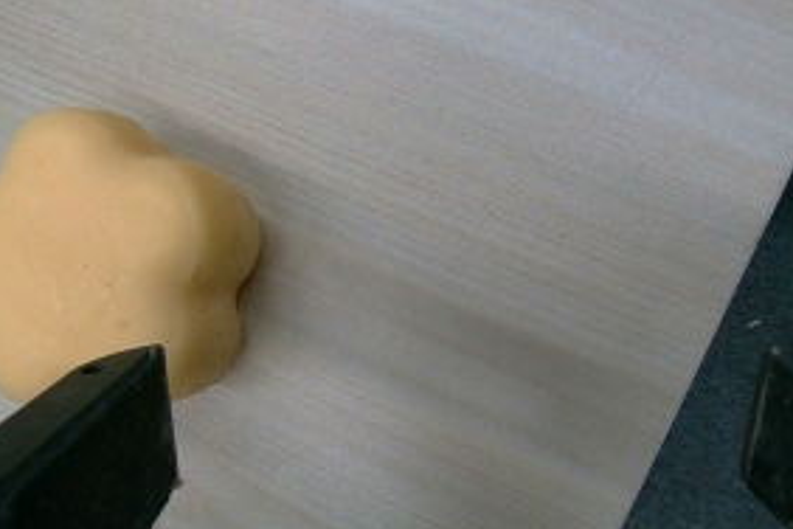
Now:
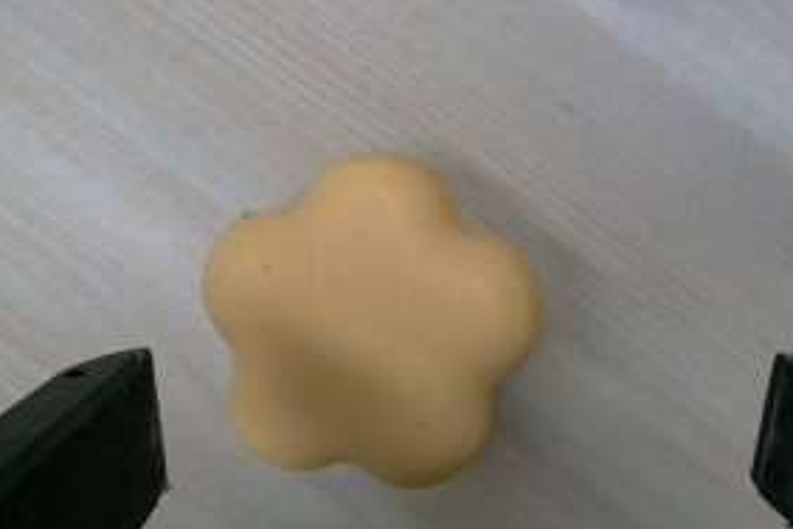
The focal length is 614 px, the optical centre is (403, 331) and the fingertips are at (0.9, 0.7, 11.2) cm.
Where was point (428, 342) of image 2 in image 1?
[113, 250]
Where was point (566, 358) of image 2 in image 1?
[316, 273]
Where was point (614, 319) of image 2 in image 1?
[350, 226]
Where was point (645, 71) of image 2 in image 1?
[323, 6]
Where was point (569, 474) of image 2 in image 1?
[344, 382]
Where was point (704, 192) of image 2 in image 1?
[399, 94]
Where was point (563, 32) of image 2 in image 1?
out of view
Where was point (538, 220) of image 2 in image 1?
[263, 155]
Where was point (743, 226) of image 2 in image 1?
[442, 114]
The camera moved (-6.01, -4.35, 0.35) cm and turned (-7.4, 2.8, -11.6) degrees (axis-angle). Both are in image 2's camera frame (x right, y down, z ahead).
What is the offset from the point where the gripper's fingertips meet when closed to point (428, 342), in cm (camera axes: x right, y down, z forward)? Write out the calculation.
Match in image 1: (113, 250)
Lens distortion: small
Without the rotation = (113, 250) rotated by (7.4, -2.8, 11.6) degrees = (97, 101)
Disparity in x = 97 - 428 = -331 px
Pixels from centre = 97 - 403 = -306 px
Depth = (focal length · move right - pixels from centre · move ahead) / disparity = (614 · (-6.01) - (-306) · 0.35) / (-331) = (-3690.14 - (-107.1)) / (-331) = -3583.04 / (-331) = 10.8 cm
Right of the camera = (x - centre x) · depth / focal length = (428 - 403) · 10.8 / 614 = 0.4 cm
Down from the camera = (y - centre y) · depth / focal length = (342 - 331) · 10.8 / 614 = 0.2 cm
From the fingertips = (right, down, depth) - fingertips = (0.4, 0.2, 10.8) - (0.9, 0.7, 11.2) = (-0.5, -0.5, -0.4) cm
Would the fingertips close on that exact spot? yes
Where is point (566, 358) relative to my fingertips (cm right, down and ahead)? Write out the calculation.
Match in image 1: (316, 273)
Lens distortion: small
Without the rotation = (316, 273) rotated by (7.4, -2.8, 11.6) degrees = (305, 171)
Disparity in x = 305 - 566 = -261 px
Pixels from centre = 305 - 403 = -98 px
Depth = (focal length · move right - pixels from centre · move ahead) / disparity = (614 · (-6.01) - (-98) · 0.35) / (-261) = (-3690.14 - (-34.3)) / (-261) = -3655.84 / (-261) = 14.0 cm
Right of the camera = (x - centre x) · depth / focal length = (566 - 403) · 14.0 / 614 = 3.7 cm
Down from the camera = (y - centre y) · depth / focal length = (358 - 331) · 14.0 / 614 = 0.6 cm
From the fingertips = (right, down, depth) - fingertips = (3.7, 0.6, 14.0) - (0.9, 0.7, 11.2) = (2.8, -0.1, 2.8) cm
Would the fingertips close on that exact spot? no
